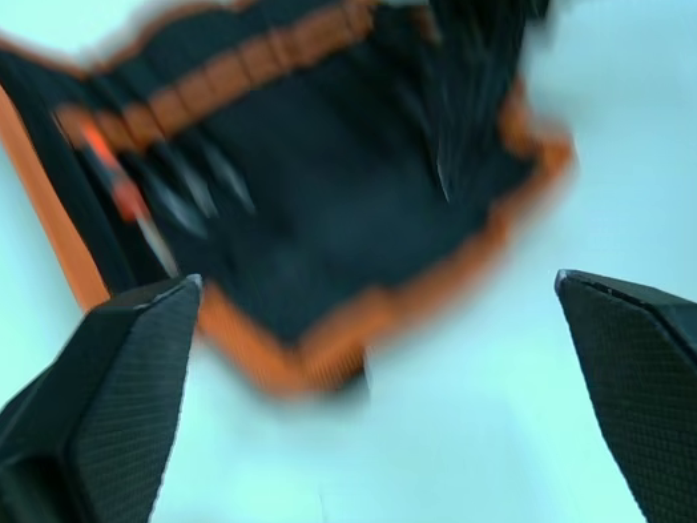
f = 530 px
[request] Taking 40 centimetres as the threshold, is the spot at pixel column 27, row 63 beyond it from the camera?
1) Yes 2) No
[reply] 2)
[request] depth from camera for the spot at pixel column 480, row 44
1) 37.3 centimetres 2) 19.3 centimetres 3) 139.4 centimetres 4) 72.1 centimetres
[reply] 2)
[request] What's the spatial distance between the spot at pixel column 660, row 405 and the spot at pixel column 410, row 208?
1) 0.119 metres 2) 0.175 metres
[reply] 1)
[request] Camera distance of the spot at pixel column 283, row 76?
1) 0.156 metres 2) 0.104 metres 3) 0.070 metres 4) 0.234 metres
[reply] 4)
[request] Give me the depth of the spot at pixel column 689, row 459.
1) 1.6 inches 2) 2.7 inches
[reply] 2)
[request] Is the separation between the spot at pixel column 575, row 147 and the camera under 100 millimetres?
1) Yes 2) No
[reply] 2)
